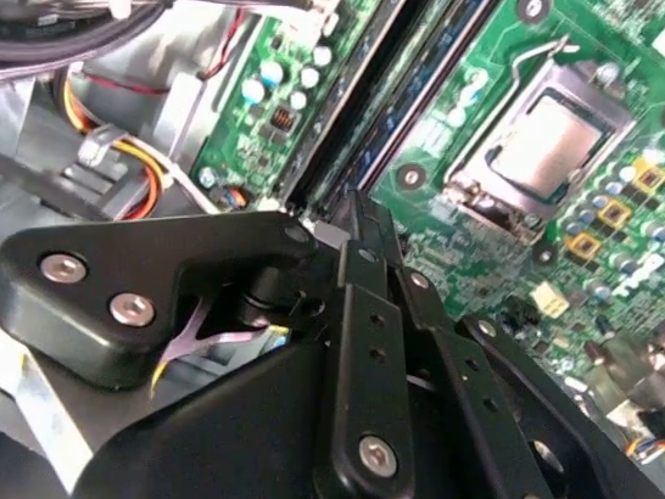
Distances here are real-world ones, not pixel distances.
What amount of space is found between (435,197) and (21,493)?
0.20 meters

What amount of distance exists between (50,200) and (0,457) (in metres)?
0.11

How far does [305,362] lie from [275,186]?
120mm

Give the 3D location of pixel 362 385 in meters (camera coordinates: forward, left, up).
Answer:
(0.076, -0.005, -0.021)

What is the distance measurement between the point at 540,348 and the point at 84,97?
24.6 centimetres

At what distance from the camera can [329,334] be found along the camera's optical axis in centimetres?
9.4

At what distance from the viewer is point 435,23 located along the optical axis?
0.17 m

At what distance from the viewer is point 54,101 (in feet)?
0.53

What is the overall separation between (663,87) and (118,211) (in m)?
0.21

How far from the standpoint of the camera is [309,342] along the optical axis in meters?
0.09

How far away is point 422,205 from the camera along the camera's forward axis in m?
0.21

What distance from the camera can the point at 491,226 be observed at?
214 millimetres

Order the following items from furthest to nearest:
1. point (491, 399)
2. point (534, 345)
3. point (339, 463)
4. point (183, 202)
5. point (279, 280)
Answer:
point (534, 345)
point (183, 202)
point (279, 280)
point (491, 399)
point (339, 463)

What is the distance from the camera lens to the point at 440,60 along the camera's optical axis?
17.8 cm

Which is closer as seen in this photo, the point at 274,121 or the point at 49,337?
the point at 49,337

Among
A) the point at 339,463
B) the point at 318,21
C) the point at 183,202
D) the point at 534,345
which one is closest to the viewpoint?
the point at 339,463

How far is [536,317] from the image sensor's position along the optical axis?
0.781 feet

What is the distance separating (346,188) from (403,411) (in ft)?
0.45

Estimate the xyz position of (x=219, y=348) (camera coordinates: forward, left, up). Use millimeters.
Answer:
(266, 62, -55)

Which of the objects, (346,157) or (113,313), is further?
(346,157)

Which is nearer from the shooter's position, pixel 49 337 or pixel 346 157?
pixel 49 337

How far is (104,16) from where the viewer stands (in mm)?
128

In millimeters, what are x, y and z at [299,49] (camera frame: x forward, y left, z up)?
(175, 12, 73)
